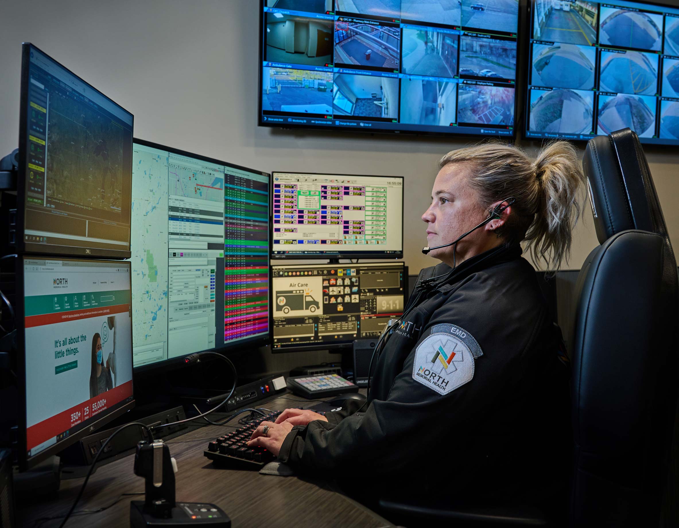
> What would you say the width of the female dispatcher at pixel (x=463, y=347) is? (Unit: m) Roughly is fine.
0.4 m
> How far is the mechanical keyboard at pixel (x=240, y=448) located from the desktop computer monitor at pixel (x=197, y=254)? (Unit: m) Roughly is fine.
0.7 m
